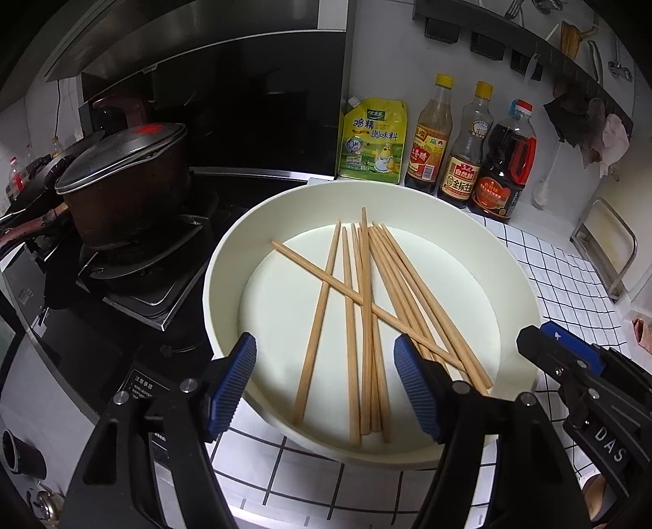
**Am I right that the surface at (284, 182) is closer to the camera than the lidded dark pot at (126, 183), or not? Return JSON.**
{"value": false}

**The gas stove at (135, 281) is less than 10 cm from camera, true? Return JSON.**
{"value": false}

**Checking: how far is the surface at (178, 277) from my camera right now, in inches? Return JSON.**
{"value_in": 10.0}

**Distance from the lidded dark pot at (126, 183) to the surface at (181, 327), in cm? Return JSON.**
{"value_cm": 15.7}

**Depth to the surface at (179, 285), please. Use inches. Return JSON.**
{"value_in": 9.8}

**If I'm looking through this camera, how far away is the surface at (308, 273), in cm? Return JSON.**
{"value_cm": 24.8}

